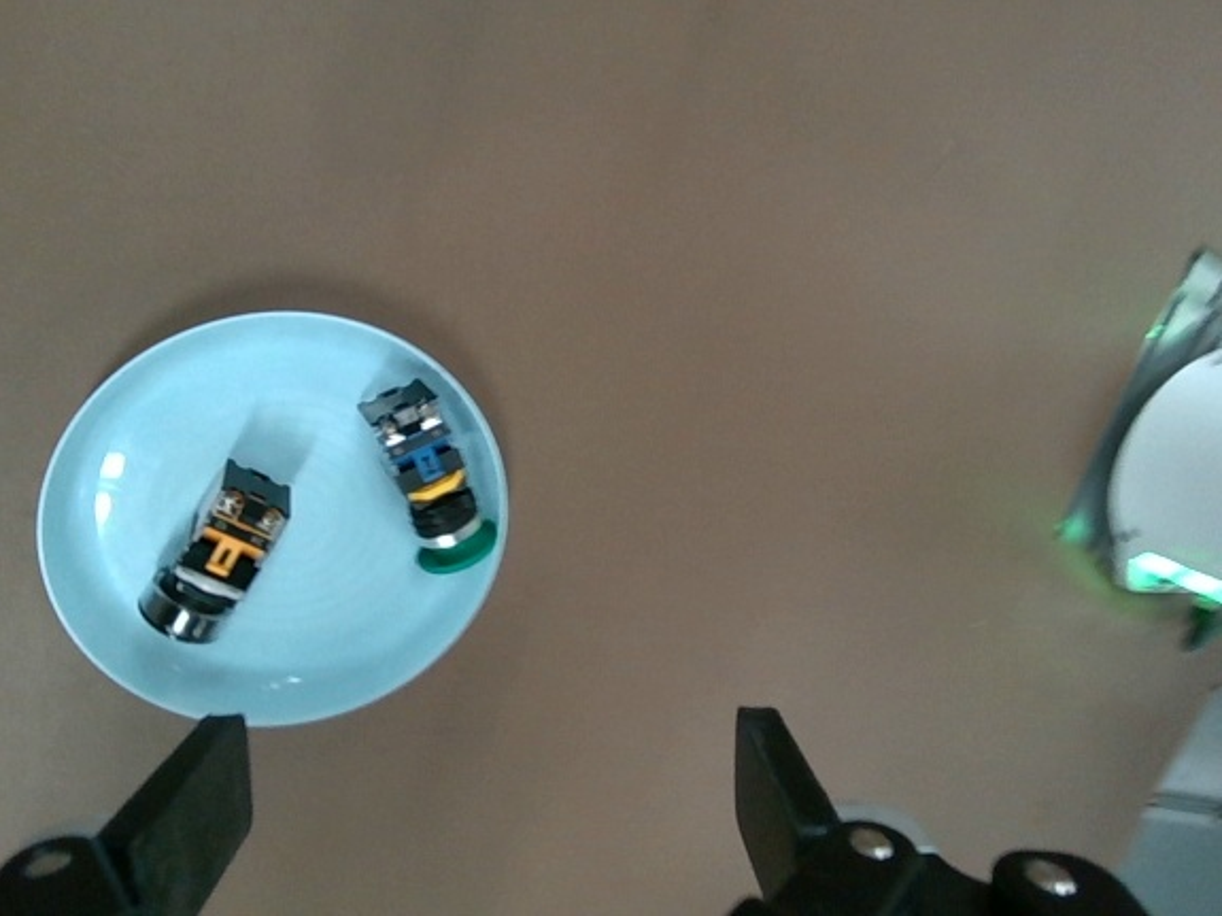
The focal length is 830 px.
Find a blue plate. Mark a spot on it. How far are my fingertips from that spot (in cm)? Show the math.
Where the fingertips would meet: pixel (496, 726), depth ~ 16.4 cm
Blue plate: pixel (341, 619), depth ~ 37.8 cm
Ahead = object depth - fingertip depth = 37.8 - 16.4 = 21.4 cm
Right of the fingertips ~ -8.5 cm
Down from the fingertips ~ 3.2 cm
Straight-line distance = sqrt(ahead**2 + right**2 + down**2) = sqrt(21.4**2 + (-8.5)**2 + 3.2**2) = 23.2 cm
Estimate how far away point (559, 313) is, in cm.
37.1
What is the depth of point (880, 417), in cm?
45.0
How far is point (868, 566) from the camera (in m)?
0.48
